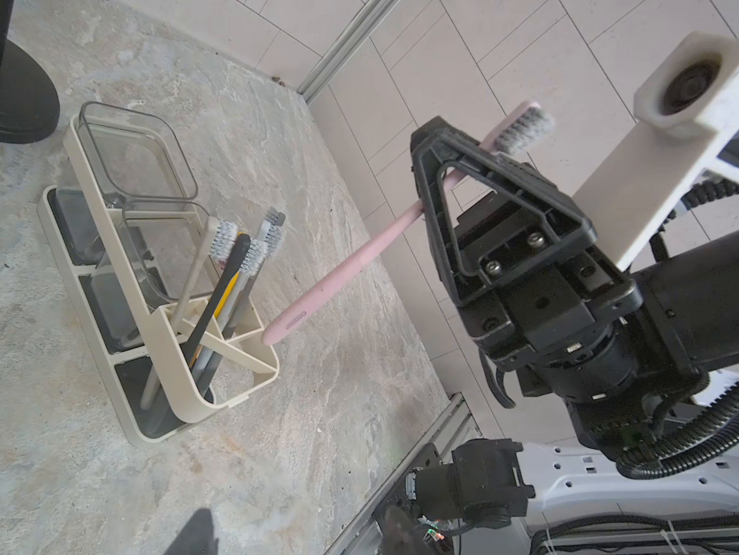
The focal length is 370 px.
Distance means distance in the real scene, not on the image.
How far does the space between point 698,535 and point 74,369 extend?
83.3cm

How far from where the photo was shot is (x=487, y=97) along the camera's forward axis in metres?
0.734

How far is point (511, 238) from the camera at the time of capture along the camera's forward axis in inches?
7.91

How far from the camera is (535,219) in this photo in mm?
192

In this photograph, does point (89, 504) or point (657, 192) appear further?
point (89, 504)

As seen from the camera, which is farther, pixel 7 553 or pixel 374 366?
pixel 374 366

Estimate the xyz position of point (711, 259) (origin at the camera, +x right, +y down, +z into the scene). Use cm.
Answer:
(18.0, -0.7, 24.0)

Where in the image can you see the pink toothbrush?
(337, 283)

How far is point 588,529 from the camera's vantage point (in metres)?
0.684

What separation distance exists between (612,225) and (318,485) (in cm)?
34.6

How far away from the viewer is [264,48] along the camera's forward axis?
0.718 meters

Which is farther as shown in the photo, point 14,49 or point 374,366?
point 374,366

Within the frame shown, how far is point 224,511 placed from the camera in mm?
291

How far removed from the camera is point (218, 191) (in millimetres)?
469

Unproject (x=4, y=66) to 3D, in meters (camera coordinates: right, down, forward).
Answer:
(-0.325, -0.178, 0.289)

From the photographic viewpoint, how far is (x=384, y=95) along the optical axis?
810mm

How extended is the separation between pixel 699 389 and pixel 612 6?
0.600 meters

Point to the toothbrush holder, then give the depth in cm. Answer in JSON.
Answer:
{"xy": [182, 375], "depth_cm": 21.5}

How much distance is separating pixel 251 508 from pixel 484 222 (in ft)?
0.979
